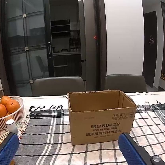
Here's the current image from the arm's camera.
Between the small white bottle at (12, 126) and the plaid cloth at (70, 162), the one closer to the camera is the plaid cloth.
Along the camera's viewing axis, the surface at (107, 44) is 60.7 in out.
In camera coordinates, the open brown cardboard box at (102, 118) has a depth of 14.6 in.
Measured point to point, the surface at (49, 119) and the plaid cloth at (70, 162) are 10.9 in apart.
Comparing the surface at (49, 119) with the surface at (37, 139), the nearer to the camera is the surface at (37, 139).
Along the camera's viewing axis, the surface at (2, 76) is 61.2 in out.
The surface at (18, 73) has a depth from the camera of 65.9 in.
